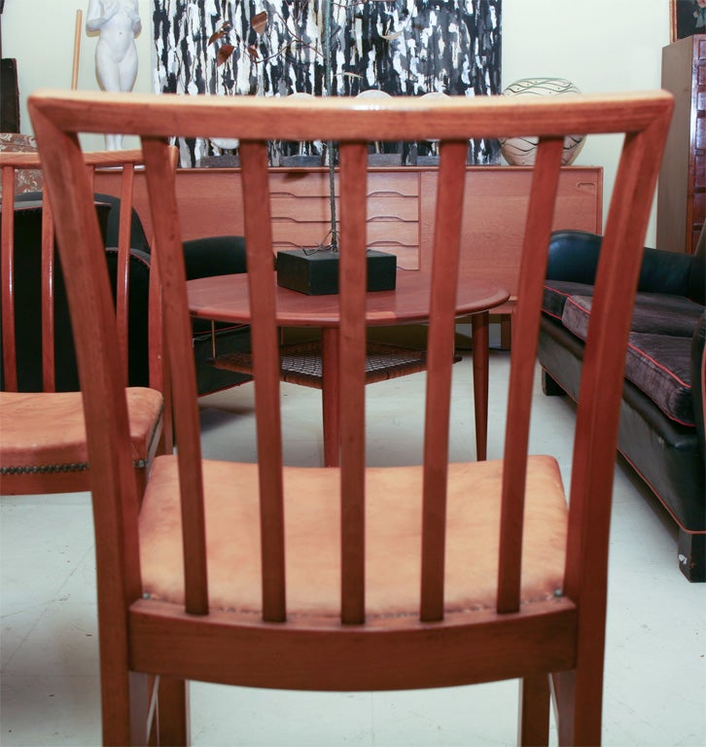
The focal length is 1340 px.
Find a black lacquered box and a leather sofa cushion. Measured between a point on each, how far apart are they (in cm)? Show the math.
Black lacquered box: at (327, 271), depth ≈ 344.0 cm
Leather sofa cushion: at (653, 348), depth ≈ 335.9 cm
Offset in the image plane ≈ 84.3 cm
Depth offset = 344.0 - 335.9 = 8.1 cm
Distance = √(offset in the image plane² + depth offset²) = √(84.3² + 8.1²) = 84.7 cm
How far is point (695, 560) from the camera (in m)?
3.092
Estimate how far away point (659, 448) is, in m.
3.113
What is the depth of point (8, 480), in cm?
247.2
